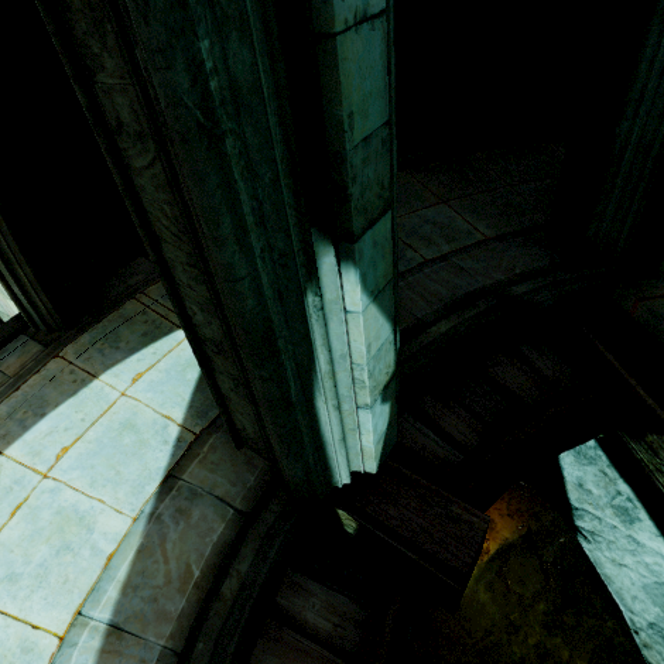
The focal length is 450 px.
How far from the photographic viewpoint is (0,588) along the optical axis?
2869mm

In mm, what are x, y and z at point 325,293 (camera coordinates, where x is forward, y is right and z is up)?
(2135, -37, 190)

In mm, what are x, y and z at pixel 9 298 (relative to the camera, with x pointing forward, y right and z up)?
(4715, -3586, 372)

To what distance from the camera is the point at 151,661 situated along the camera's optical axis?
2.55 metres

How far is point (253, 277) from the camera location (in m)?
1.81

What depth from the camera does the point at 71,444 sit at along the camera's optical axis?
142 inches

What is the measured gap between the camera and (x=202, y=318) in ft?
7.89

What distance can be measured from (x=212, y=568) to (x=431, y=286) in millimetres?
3059

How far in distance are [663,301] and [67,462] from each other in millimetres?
5151

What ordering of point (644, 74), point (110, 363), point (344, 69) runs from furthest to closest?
point (110, 363), point (644, 74), point (344, 69)

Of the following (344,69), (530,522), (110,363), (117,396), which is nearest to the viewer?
(344,69)

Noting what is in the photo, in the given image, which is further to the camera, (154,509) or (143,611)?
(154,509)

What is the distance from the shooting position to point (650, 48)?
3.15m

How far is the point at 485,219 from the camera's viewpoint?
5.23 meters

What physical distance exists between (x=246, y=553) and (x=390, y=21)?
2.96 metres

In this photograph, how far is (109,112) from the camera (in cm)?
167

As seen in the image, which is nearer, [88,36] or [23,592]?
[88,36]

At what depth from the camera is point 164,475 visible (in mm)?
3330

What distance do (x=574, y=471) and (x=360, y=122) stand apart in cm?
477

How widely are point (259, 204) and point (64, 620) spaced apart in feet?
9.17

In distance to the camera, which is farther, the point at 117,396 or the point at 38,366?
the point at 38,366

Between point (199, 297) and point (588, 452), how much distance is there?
4534mm

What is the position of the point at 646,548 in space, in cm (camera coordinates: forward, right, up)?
(446, 279, -192)
